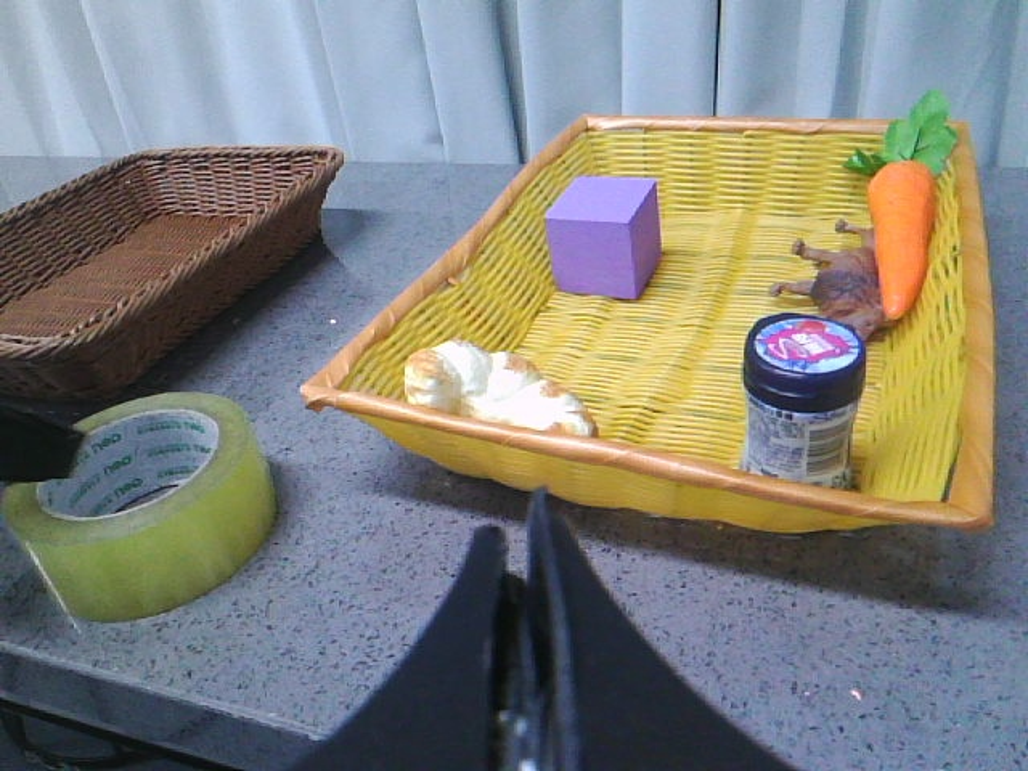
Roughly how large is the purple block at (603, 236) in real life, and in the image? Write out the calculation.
Real span ≈ 8.2 cm
Opposite edges: (603, 177), (603, 294)
Span in pixels = 294 − 177 = 117 px
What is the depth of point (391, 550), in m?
0.376
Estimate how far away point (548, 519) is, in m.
0.111
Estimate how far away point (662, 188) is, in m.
0.632
